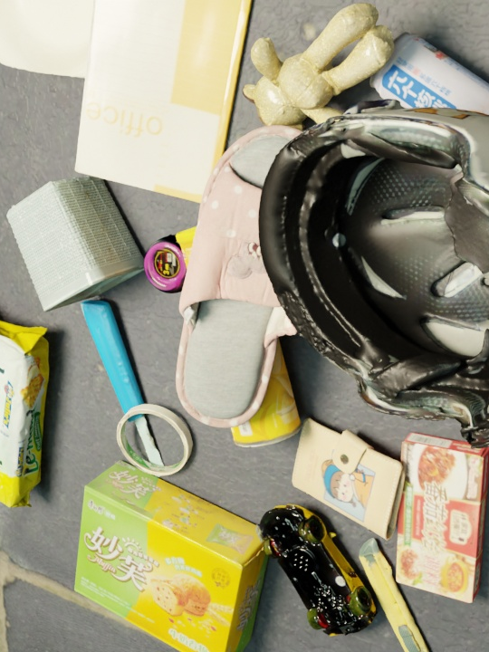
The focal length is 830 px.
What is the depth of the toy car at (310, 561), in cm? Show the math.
Edge pixels: (279, 505), (354, 632)
Real size across the view ≈ 15.1 cm
Size in the image = sqrt((354 - 279)^2 + (632 - 505)^2) = 147 px
Distance = focal length * real size / size in the image = 830 * 15.1 / 147 = 85.3 cm
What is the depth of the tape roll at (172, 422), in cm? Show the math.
Edge pixels: (116, 441), (193, 441)
Real size across the view ≈ 8.5 cm
Size in the image = 193 - 116 = 77 px
Distance = focal length * real size / size in the image = 830 * 8.5 / 77 = 91.6 cm
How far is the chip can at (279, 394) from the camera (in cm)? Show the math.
Edge pixels: (193, 227), (257, 447)
Real size across the view ≈ 21.8 cm
Size in the image = sqrt((257 - 193)^2 + (447 - 227)^2) = 229 px
Distance = focal length * real size / size in the image = 830 * 21.8 / 229 = 79.0 cm
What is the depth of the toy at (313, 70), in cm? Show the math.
Edge pixels: (243, 93), (392, 38)
Real size across the view ≈ 12.7 cm
Size in the image = sqrt((392 - 243)^2 + (93 - 38)^2) = 159 px
Distance = focal length * real size / size in the image = 830 * 12.7 / 159 = 66.3 cm
